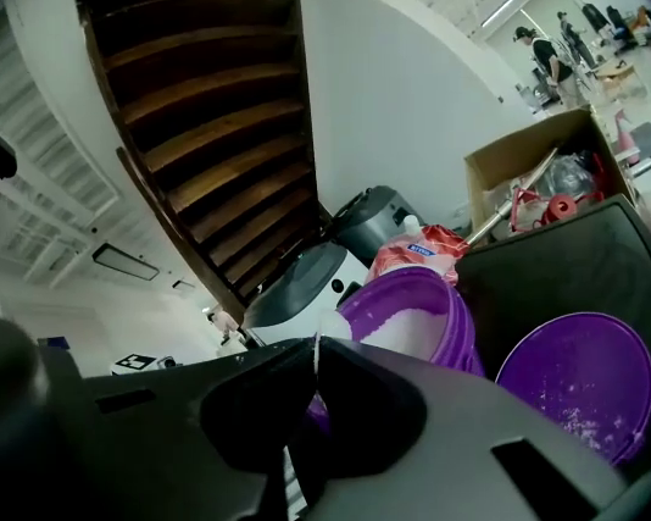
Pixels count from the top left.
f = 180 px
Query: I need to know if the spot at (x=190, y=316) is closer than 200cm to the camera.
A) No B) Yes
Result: A)
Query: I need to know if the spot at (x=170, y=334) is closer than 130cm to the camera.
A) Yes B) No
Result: B)
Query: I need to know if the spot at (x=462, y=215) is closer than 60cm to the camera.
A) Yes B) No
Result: B)
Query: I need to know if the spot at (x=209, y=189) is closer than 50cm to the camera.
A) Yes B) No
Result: B)
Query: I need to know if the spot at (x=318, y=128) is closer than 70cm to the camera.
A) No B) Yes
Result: A)
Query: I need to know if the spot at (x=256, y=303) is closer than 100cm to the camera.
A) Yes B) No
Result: A)
